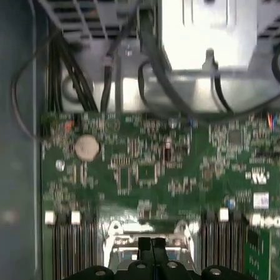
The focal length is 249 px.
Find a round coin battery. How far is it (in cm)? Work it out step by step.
Location: (87, 147)
Endpoints: (77, 138), (96, 156)
Span in the image = √((96 - 77)² + (156 - 138)²) = 26 px
Physical span ≈ 2.1 cm
Depth = focal length · physical span / span in the image = 249 · 2.1 / 26 = 20.1 cm
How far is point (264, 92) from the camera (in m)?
0.217
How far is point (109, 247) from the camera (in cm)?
20.2
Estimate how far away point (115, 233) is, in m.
0.204
